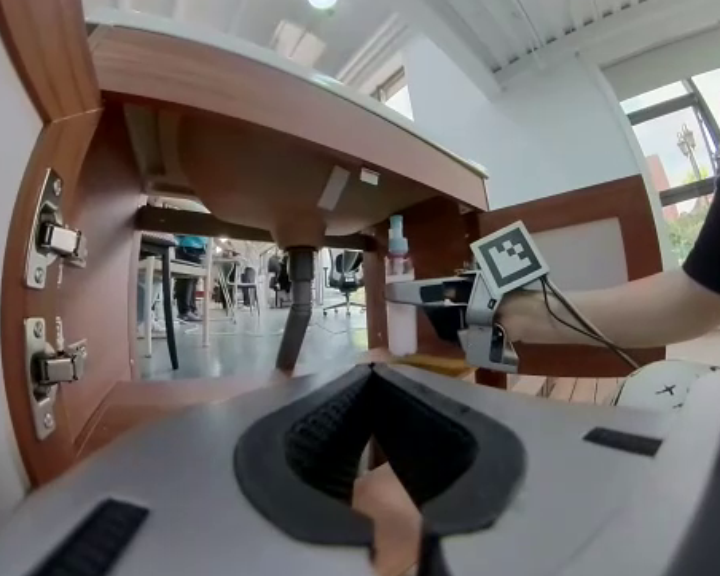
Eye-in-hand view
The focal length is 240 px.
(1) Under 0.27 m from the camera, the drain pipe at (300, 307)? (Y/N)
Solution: N
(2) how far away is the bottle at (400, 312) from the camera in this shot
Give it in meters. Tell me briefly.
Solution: The bottle at (400, 312) sits about 0.312 m away.
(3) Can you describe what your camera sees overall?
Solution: The view is from inside a reddish-brown wooden cabinet beneath a sink basin, with metal hinges on the left. A person's arm reaches in from the right, holding a gripper device with a black-and-white square marker next to a container of pale pink liquid. Chairs and people's legs can be seen in the room beyond.
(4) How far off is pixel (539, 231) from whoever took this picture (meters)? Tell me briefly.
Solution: Depth: 0.330 m.
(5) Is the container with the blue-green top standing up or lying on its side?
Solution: It is standing upright.
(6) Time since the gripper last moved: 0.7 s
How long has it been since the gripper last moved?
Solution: It has been 0.7 s since the gripper last moved.
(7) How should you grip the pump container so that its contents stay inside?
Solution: Hold its body gently, keep it upright, and avoid pressing the top.
